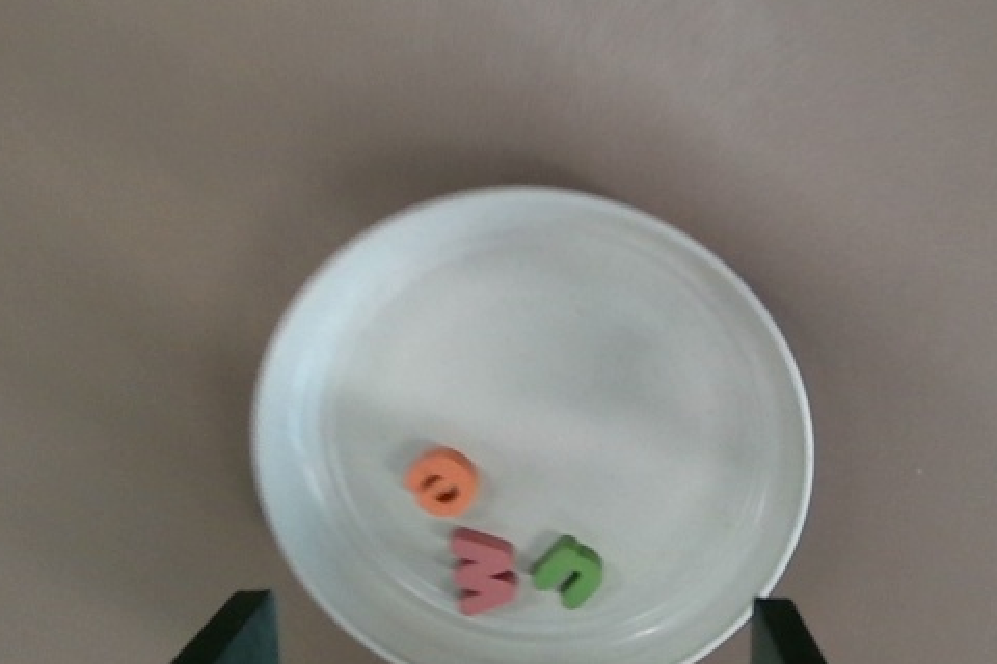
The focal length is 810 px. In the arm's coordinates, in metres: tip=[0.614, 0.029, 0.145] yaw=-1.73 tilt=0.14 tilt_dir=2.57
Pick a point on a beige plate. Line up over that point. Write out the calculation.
Beige plate: pixel (572, 337)
Where the gripper would land: (562, 389)
Offset right in the image: about 0.004 m
Offset up in the image: about 0.020 m
Image right, in the arm's axes = (cos(yaw), sin(yaw)) = (cos(-1.73), sin(-1.73)) = (-0.159, -0.987)
Image up, in the arm's axes = (-sin(yaw), cos(yaw)) = (0.987, -0.159)
Move = offset right * image right + offset up * image up = 0.004 * (-0.159, -0.987) + 0.020 * (0.987, -0.159) = (0.019, -0.007) m
New position = tip + move = (0.614, 0.029) + (0.019, -0.007) = (0.633, 0.022) m
Distance to move = sqrt(0.019^2 + (-0.007)^2) = 0.02025 m
Lined up to begin with (within 0.02 m)? 0.02025 >= 0.02, so no
